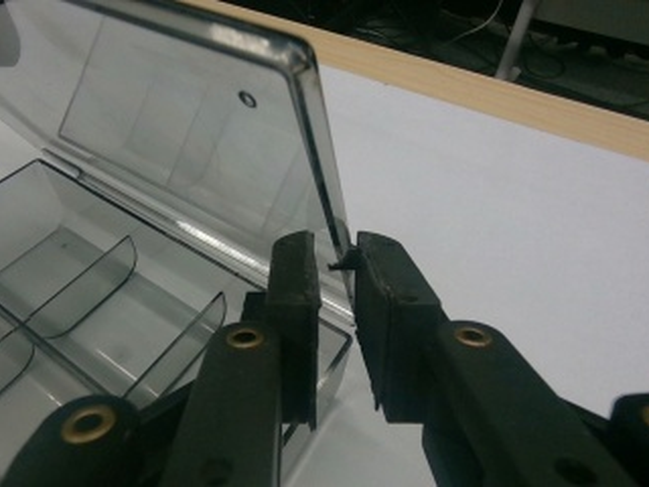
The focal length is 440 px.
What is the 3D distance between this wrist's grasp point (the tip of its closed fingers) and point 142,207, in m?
0.114

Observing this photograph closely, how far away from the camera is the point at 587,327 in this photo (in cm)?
21.7

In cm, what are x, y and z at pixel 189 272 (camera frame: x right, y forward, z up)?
(-6.1, 19.7, -1.3)

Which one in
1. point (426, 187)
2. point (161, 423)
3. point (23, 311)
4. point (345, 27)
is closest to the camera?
point (161, 423)

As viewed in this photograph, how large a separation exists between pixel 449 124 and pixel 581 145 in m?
0.087

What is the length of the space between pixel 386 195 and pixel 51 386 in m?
0.200

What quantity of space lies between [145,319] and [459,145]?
228mm

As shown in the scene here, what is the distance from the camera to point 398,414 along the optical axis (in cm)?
8.1

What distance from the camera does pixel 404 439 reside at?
17.9 centimetres

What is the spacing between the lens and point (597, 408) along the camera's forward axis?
0.192 meters

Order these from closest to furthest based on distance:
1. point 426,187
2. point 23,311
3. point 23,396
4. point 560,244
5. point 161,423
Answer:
point 161,423 → point 23,396 → point 23,311 → point 560,244 → point 426,187

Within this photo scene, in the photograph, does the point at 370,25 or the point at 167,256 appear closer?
the point at 167,256

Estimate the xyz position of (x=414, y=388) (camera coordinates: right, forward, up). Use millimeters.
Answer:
(16, 80, -26)

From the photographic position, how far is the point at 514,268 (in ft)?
0.779

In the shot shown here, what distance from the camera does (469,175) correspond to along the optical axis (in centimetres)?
28.5

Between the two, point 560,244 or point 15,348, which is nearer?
point 15,348

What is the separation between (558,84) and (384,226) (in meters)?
1.614

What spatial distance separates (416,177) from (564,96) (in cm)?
151.0

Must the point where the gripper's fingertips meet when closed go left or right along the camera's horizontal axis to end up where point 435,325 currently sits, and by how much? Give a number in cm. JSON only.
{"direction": "right", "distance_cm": 1.7}

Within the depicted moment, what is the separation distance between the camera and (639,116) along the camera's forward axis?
1452 millimetres

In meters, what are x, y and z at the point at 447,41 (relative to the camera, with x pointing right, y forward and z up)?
(0.461, 1.691, 0.763)

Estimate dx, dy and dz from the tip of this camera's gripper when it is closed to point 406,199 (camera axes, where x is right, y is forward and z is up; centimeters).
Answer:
(4.7, 15.5, 3.2)

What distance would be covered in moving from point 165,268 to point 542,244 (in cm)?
20.3

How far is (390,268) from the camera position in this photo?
0.292 ft

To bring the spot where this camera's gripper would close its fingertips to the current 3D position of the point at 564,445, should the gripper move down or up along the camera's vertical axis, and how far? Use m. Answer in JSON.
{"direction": "down", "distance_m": 0.017}

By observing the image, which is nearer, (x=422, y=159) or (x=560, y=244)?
(x=560, y=244)

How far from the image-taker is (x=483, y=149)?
0.303 metres
